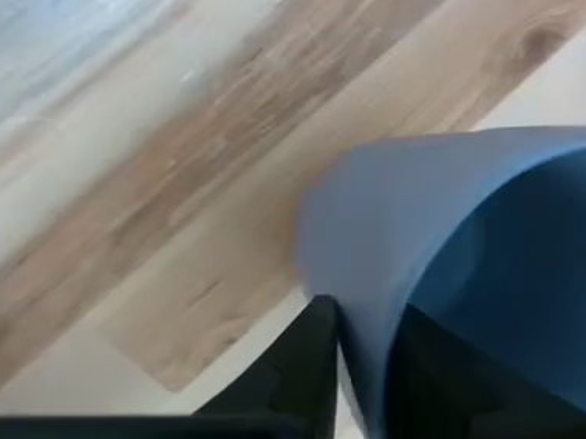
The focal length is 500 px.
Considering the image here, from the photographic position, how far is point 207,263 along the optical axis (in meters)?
0.173

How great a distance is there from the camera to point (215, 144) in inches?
6.50

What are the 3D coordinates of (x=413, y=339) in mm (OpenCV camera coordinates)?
(20, 20, 81)

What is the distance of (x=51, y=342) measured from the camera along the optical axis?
0.164m

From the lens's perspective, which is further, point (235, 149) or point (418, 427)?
point (235, 149)

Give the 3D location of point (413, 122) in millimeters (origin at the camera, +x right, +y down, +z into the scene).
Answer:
(44, -35, 183)

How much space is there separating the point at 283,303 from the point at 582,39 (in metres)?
0.156

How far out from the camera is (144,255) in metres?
0.166

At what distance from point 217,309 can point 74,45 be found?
0.313 ft

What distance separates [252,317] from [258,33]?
9.8 cm

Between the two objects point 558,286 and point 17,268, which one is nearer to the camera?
point 558,286

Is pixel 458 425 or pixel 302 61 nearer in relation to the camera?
pixel 458 425

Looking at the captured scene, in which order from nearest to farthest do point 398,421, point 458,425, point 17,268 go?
1. point 458,425
2. point 398,421
3. point 17,268

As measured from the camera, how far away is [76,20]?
5.73 inches

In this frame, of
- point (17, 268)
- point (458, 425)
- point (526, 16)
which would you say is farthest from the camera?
point (526, 16)

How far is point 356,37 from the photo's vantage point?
0.170 metres

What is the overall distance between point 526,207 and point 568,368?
1.78 inches

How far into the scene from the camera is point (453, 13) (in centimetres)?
17.7

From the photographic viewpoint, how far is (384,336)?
0.083m

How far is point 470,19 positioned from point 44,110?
14.7 centimetres

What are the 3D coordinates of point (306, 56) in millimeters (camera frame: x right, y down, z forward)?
(5, -54, 167)

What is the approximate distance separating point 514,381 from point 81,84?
13.9 cm

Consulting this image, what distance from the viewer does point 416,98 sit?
181 millimetres
